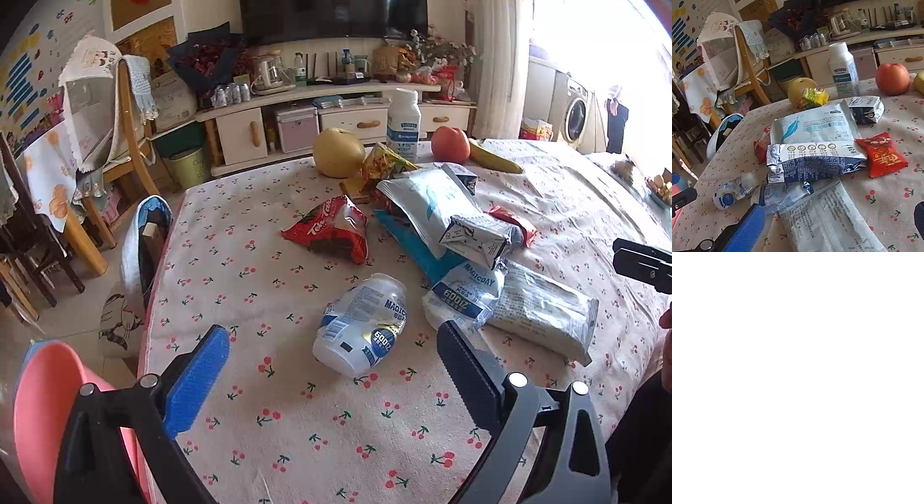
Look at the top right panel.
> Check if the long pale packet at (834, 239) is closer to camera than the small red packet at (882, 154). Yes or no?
Yes.
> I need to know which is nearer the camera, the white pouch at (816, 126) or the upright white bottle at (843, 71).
The white pouch.
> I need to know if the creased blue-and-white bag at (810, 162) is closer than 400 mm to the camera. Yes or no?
Yes.
